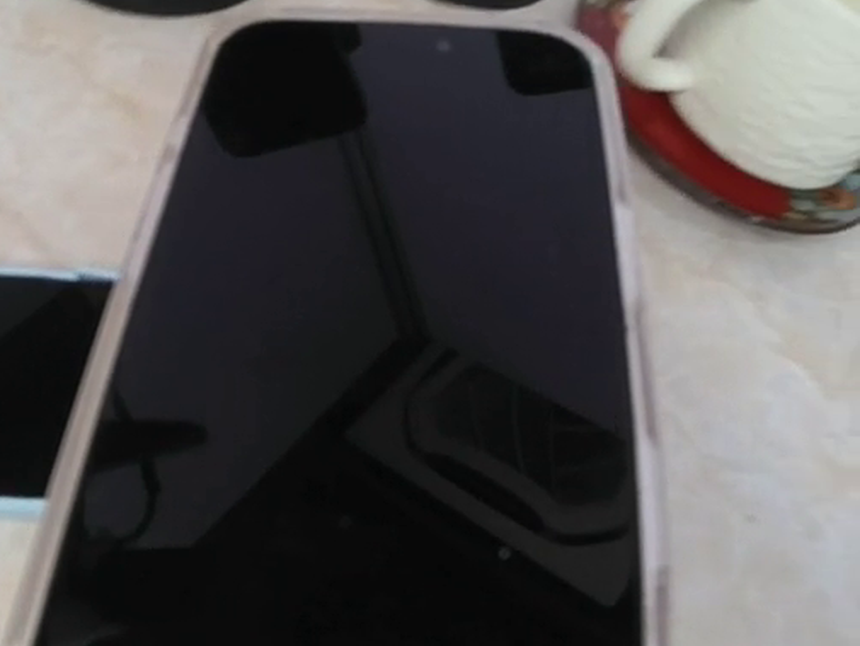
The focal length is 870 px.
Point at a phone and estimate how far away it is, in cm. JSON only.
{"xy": [373, 302], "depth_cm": 11.8}
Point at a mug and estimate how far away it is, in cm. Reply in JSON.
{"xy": [755, 24], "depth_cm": 29.7}
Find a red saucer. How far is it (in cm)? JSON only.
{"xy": [673, 149], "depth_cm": 32.5}
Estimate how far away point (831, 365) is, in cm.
30.9
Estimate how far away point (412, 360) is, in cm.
11.3
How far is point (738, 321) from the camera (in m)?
0.311
